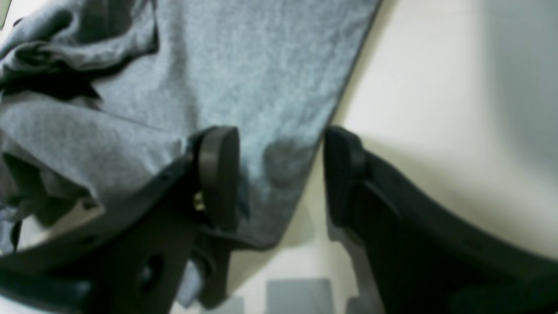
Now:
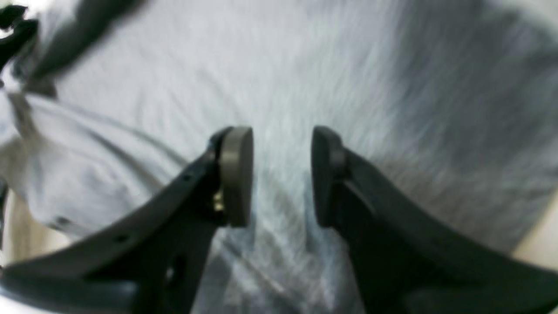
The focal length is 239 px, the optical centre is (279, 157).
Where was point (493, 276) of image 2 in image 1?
on the gripper
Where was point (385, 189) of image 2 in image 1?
on the gripper
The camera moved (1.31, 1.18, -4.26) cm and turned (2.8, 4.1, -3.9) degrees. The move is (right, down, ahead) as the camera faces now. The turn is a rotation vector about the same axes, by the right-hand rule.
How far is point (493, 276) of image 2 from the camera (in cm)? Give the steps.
Same point in image 1: it moves with the camera, so can't triangulate
Depth ≈ 4.4 cm
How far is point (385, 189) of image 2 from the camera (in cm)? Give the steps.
Same point in image 1: it moves with the camera, so can't triangulate
Depth ≈ 7.2 cm
